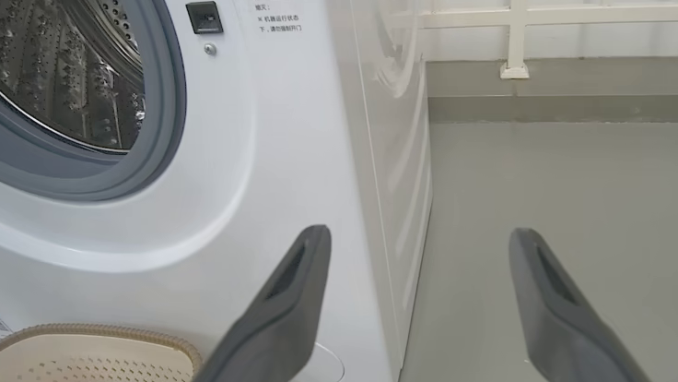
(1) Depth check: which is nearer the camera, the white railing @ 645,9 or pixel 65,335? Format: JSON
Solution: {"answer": "pixel 65,335"}
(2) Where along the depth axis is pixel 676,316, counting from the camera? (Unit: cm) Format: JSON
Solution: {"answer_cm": 56.9}
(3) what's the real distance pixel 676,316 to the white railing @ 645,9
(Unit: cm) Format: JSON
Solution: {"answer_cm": 72.7}
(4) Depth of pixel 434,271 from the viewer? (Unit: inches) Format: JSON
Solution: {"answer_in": 28.4}
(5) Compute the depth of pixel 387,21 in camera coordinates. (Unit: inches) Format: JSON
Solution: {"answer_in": 17.2}
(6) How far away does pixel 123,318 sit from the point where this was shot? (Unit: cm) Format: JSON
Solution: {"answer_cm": 56.8}
